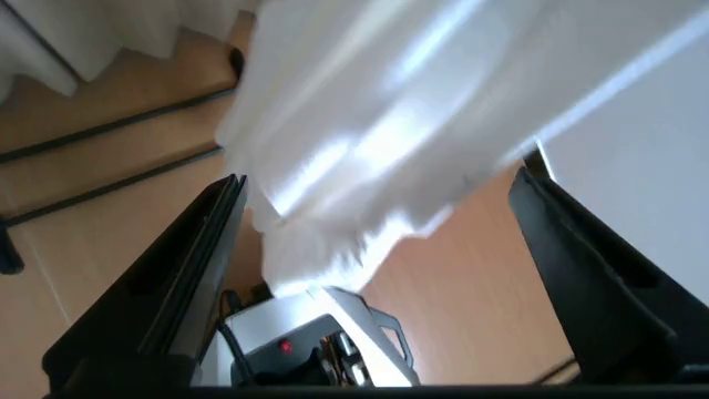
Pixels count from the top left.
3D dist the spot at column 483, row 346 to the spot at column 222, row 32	4.6 ft
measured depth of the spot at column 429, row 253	4.4 ft
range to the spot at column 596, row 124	4.0 ft
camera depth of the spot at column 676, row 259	3.8 ft
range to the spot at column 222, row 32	3.5 ft
